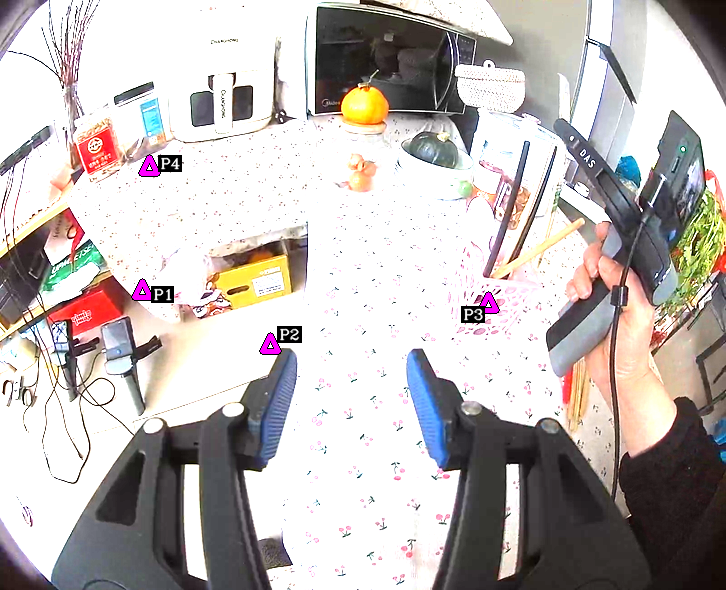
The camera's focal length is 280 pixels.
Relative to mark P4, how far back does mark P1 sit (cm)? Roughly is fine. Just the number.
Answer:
15
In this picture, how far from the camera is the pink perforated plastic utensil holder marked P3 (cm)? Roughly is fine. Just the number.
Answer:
26
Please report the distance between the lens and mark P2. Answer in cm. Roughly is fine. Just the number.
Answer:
63
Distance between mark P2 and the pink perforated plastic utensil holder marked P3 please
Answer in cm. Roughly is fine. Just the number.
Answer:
51
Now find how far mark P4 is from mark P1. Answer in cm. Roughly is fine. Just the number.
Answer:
31
